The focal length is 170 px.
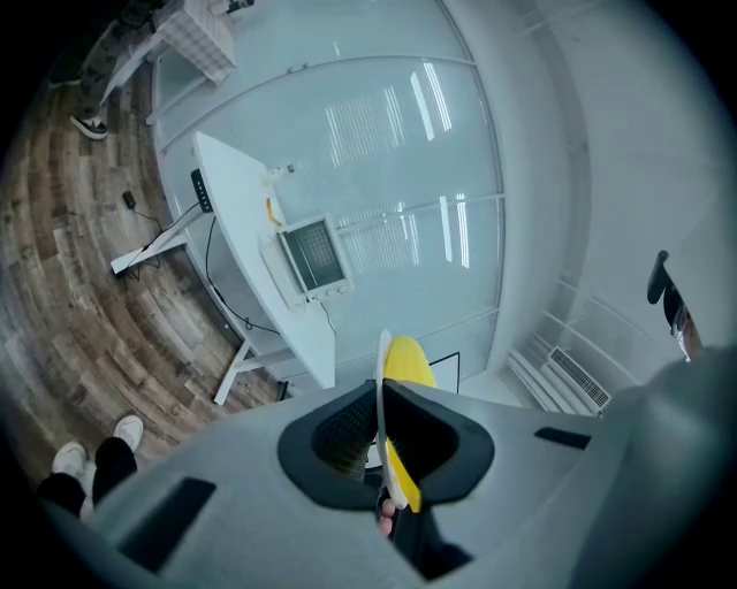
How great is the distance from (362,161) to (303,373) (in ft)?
5.758

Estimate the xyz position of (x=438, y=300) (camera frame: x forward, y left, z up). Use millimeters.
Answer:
(1415, -561, -49)

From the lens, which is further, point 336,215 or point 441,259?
point 441,259

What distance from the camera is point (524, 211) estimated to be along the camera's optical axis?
1.129m

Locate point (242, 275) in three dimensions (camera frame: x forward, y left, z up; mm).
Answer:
(1068, 921, 140)

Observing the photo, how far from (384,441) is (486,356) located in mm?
2454

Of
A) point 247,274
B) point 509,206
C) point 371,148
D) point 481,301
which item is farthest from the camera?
point 481,301

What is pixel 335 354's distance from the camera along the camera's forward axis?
4.885 ft

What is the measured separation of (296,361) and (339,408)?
63.12 inches

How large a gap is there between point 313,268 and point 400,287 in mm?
673

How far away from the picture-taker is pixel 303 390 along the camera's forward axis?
1610 mm

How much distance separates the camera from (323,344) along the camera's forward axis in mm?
972

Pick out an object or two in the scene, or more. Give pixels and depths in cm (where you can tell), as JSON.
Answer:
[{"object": "plate", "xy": [384, 356]}, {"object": "food", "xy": [405, 361]}, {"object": "microwave", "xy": [309, 255], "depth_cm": 84.2}]

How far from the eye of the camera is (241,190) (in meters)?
0.510

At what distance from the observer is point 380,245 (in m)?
1.141

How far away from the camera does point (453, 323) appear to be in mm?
1560

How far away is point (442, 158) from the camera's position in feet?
3.016

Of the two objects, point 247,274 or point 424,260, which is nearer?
point 247,274
